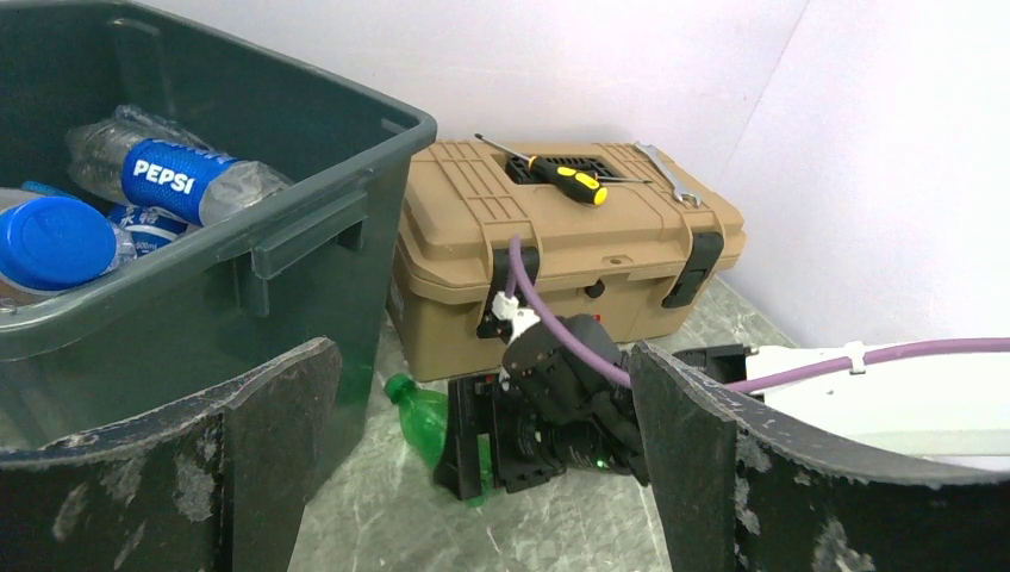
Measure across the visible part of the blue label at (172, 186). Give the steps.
Physical span ~ 5.0 cm
Edges: (166, 210), (184, 146)
Apparent span = sqrt((184 - 166)**2 + (210 - 146)**2) = 66 px
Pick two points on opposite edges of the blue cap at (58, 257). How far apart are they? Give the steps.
Physical span ~ 3.1 cm
Edges: (58, 197), (58, 290)
Apparent span = 290 - 197 = 93 px
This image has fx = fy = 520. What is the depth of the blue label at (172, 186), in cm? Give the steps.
Depth = focal length * physical span / apparent span = 520 * 5.0 / 66 = 39.4 cm
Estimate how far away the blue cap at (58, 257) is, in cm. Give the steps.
Depth = focal length * physical span / apparent span = 520 * 3.1 / 93 = 17.3 cm
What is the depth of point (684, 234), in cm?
60.0
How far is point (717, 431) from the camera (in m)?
0.089
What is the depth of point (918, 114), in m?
0.680
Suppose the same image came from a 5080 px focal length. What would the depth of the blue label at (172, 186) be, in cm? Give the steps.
Depth = focal length * physical span / apparent span = 5080 * 5.0 / 66 = 384.8 cm
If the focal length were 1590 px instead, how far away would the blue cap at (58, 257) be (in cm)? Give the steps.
Depth = focal length * physical span / apparent span = 1590 * 3.1 / 93 = 53.0 cm
